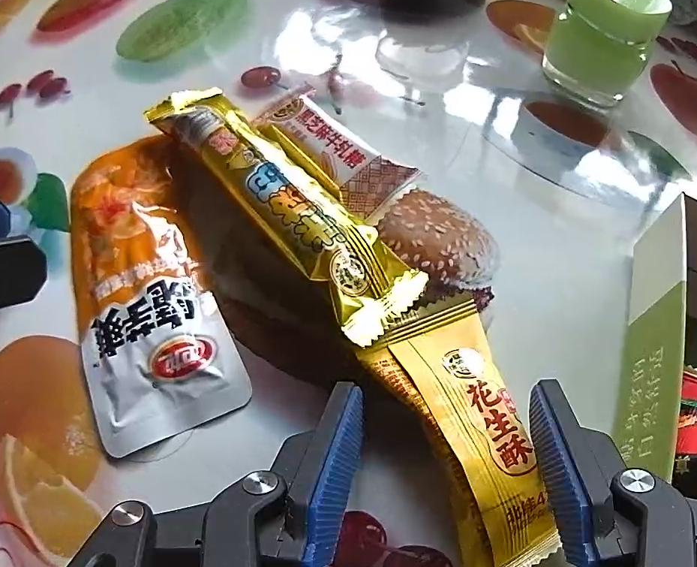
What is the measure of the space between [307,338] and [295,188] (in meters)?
0.046

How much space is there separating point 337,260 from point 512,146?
10.4 centimetres

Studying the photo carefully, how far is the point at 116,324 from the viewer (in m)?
0.137

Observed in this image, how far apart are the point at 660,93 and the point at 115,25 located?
1.129 ft

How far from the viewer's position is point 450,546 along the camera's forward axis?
11.2 cm

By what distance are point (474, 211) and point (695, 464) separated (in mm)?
117

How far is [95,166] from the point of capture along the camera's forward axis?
17.4 cm

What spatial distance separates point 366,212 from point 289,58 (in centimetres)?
11.3

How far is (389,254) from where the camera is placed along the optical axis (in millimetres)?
145

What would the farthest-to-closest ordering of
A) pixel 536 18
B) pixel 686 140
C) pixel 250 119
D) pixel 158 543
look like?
pixel 536 18, pixel 686 140, pixel 250 119, pixel 158 543

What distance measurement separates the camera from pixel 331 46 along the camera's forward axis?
216mm

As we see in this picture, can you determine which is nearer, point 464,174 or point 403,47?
point 464,174

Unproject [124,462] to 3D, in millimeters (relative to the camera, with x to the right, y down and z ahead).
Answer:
(-72, 54, 124)

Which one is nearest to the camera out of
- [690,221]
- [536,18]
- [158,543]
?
[158,543]

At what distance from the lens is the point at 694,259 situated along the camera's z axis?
142mm

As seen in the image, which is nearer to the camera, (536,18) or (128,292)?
(128,292)

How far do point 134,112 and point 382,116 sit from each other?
0.119 metres

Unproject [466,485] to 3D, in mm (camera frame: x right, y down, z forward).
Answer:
(27, 50, 103)

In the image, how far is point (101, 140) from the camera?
186mm

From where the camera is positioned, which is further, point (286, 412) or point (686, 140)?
point (686, 140)

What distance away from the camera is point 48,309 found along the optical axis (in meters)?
0.147

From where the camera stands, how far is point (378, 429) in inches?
5.09

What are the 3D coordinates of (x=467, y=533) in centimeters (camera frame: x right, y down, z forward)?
(2.8, 6.5, 10.3)
